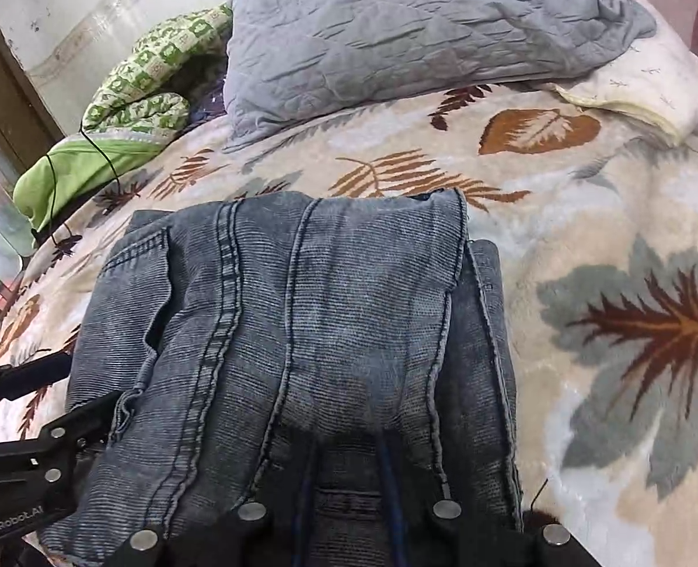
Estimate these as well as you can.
Pixel 185,115 lies at roughly 0.615 meters from the camera.
Looking through the camera, pixel 157,284 is about 0.170 meters away.
Relative to the camera, the pants at 309,318 sits at a depth of 0.139 meters.
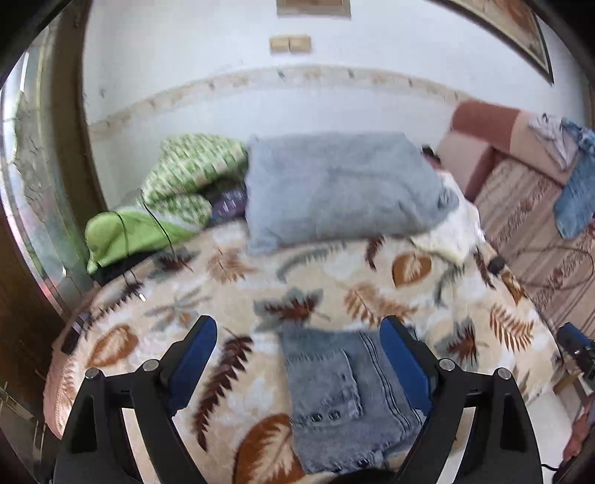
The cream leaf-patterned fleece blanket at 231,282 lies at roughly 0.529 meters from the camera.
Looking through the camera, the folded grey-blue denim pants at 345,394 is about 0.254 meters away.
Relative to the camera, the grey pillow at 334,190 sits at a depth of 0.606 meters.
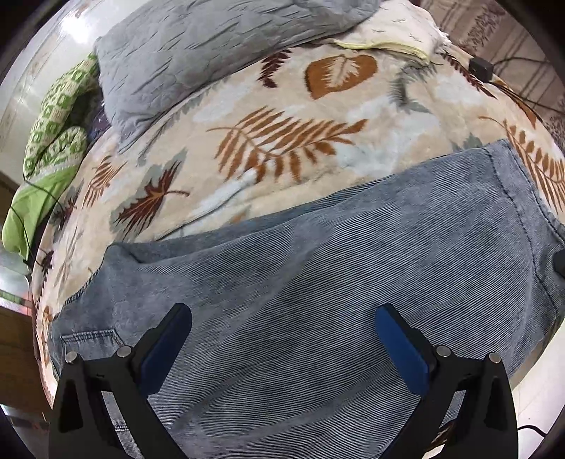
The leaf-patterned blanket at 283,148 lies at roughly 0.198 meters from the camera.
Looking through the camera, pixel 141,220 is about 0.218 meters away.
Relative to the camera, pixel 138,165 sits at a depth of 0.275 meters.
